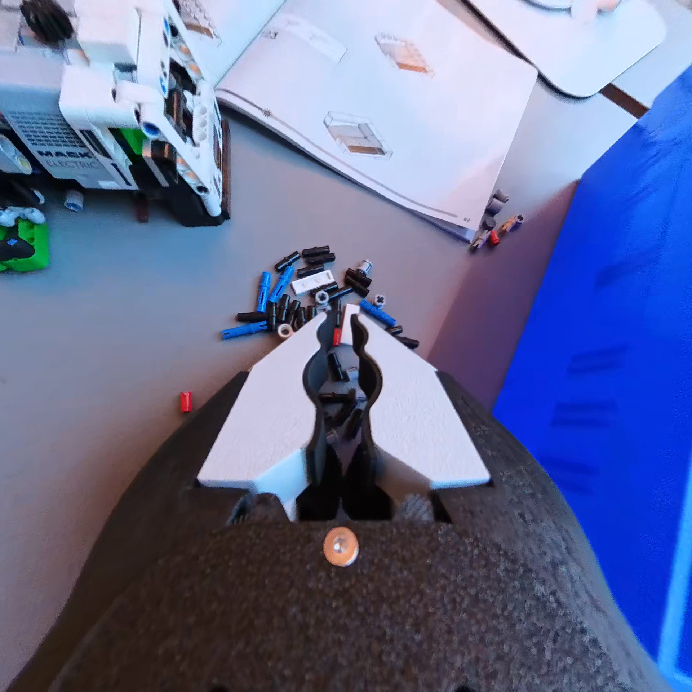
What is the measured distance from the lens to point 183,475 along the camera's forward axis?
0.065 m

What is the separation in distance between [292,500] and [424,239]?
17.2 centimetres

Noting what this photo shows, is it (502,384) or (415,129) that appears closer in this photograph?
(502,384)

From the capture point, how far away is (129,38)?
108 mm

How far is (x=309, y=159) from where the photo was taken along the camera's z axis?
0.624 feet

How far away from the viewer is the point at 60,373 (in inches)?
5.62

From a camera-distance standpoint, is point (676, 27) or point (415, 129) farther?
point (676, 27)

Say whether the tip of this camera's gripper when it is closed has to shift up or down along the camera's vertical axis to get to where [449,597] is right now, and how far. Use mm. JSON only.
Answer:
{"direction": "down", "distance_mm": 53}

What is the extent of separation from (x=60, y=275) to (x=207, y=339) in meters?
0.082

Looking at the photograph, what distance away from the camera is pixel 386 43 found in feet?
0.690

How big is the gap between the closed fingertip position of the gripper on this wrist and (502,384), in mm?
107

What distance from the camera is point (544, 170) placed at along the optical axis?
218mm

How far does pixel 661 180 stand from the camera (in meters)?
0.130

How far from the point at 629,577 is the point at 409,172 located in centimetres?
21.6

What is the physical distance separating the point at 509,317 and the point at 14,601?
28.3 centimetres

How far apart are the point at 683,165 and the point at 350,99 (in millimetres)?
182

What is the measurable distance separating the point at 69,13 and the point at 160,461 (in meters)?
0.174

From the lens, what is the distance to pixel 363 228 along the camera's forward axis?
0.607ft

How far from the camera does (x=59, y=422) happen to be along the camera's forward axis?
0.454ft

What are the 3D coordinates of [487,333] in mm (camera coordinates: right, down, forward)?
(89, -8, 183)

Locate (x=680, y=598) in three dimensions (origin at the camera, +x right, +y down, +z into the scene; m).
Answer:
(0.069, 0.052, 0.060)

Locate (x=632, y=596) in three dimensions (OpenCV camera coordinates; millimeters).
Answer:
(65, 57, 66)

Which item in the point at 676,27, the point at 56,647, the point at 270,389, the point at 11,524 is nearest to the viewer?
the point at 56,647

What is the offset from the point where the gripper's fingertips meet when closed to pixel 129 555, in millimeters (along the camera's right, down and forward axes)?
(-38, 53, -100)

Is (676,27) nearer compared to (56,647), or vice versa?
(56,647)

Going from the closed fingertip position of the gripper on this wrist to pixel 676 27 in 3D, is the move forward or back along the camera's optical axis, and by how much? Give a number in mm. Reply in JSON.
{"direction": "forward", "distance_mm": 126}

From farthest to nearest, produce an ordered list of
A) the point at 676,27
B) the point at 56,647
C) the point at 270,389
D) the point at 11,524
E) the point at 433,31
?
1. the point at 676,27
2. the point at 433,31
3. the point at 11,524
4. the point at 270,389
5. the point at 56,647
